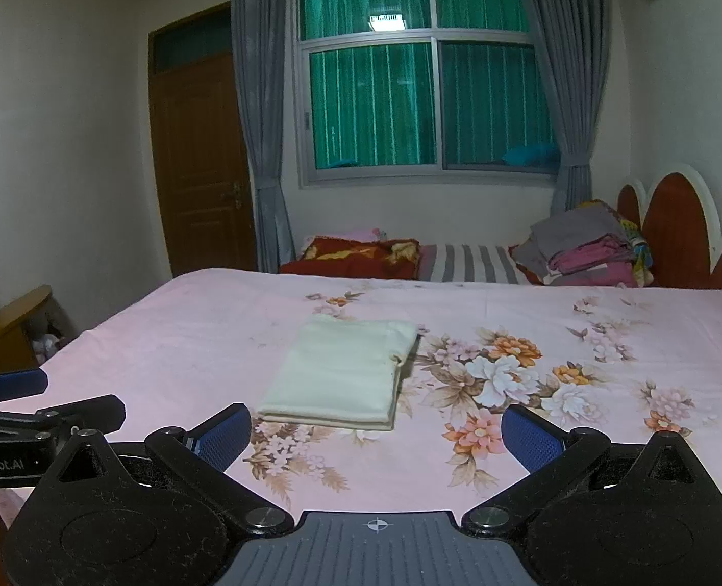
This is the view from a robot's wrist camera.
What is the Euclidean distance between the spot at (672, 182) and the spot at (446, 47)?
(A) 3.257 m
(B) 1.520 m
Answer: B
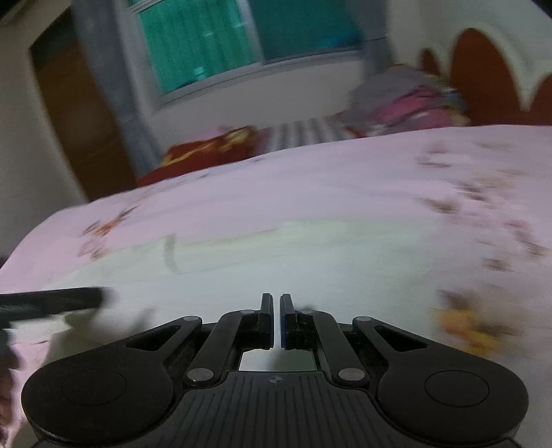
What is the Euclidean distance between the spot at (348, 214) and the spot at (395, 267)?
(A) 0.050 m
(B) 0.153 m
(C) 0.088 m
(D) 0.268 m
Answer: C
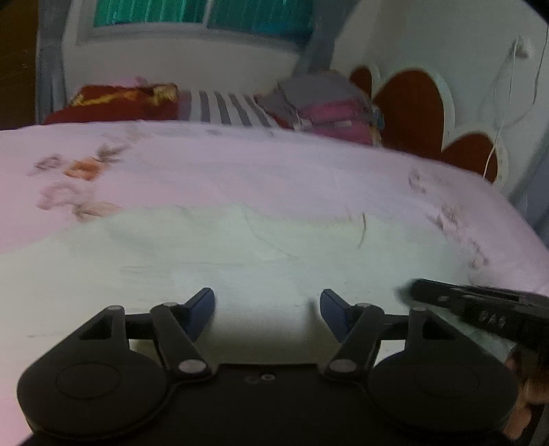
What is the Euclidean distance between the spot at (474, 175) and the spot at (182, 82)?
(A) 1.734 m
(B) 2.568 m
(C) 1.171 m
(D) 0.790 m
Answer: A
